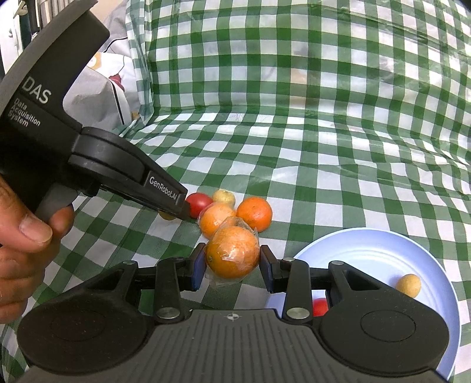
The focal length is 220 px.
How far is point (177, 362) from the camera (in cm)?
3.8
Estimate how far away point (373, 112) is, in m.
0.361
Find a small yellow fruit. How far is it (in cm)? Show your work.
Pixel: (223, 196)
Endpoints: (214, 193), (235, 201)
Apparent size = √((235 - 214)² + (201 - 193)²) = 22 px
Actual size ≈ 2.5 cm
Distance from the camera = focal length × actual size / apparent size = 220 × 2.5 / 22 = 25.0 cm
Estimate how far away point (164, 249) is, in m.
0.223
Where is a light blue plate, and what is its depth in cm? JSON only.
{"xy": [386, 255], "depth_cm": 17.7}
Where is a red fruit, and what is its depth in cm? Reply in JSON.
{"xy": [198, 201], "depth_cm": 24.4}
